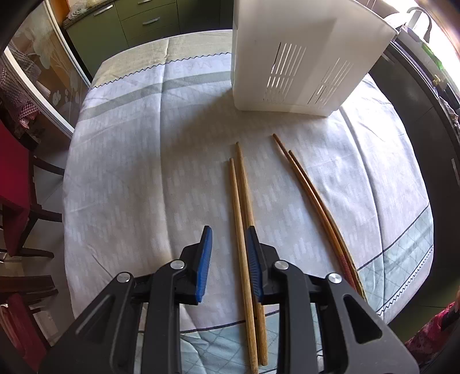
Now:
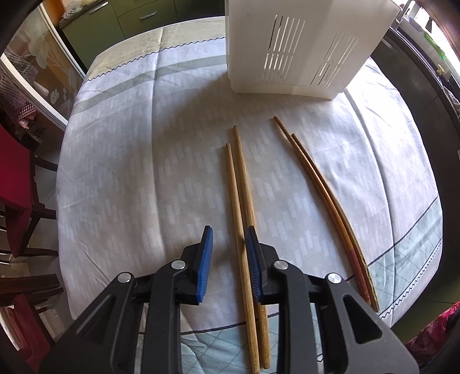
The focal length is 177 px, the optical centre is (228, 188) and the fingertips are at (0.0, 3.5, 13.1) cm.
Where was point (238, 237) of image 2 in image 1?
[239, 243]
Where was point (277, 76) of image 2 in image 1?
[277, 95]
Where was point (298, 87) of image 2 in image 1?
[296, 106]
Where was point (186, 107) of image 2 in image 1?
[192, 122]
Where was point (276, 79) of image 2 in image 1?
[277, 98]
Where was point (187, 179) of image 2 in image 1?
[193, 189]
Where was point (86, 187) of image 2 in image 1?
[95, 193]
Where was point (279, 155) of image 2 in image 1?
[277, 169]
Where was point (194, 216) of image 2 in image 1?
[200, 224]
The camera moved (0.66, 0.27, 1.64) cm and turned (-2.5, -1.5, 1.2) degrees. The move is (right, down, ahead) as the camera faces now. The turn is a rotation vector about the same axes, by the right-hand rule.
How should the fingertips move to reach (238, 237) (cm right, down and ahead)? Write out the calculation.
In image 1: (239, 243)
Lens distortion: small
With the camera's turn undone = (239, 243) rotated by (2.5, 1.5, -1.2) degrees = (245, 234)
Shift in x = 245 - 238 = 7 px, too small to triangulate
Depth: about 13.1 cm
Right of the camera = (x - centre x) * depth / focal length = (238 - 228) * 13.1 / 177 = 0.7 cm
Down from the camera = (y - centre y) * depth / focal length = (237 - 188) * 13.1 / 177 = 3.6 cm
From the fingertips = (right, down, depth) - fingertips = (0.7, 3.6, 13.1) - (0.0, 3.5, 13.1) = (0.7, 0.1, 0.0) cm
If I closed now, would that point be between the fingertips? yes
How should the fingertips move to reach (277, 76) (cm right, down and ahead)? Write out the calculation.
In image 1: (277, 95)
Lens distortion: too large to triangulate
Depth: about 13.8 cm
Right of the camera: about 4.5 cm
Down from the camera: about -10.6 cm
From the fingertips = (right, down, depth) - fingertips = (4.5, -10.6, 13.8) - (0.0, 3.5, 13.1) = (4.5, -14.1, 0.7) cm
If I closed now, would that point be between the fingertips? no
